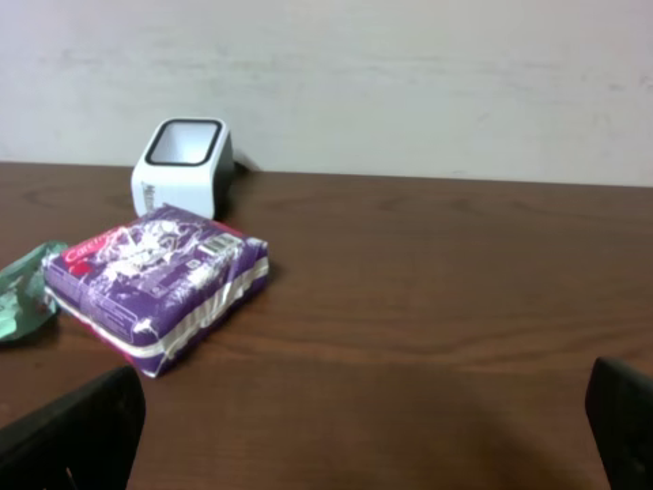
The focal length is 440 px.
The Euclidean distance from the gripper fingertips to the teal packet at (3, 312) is 32 cm.
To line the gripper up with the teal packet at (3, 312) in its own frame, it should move 25 cm to the left and 10 cm down.
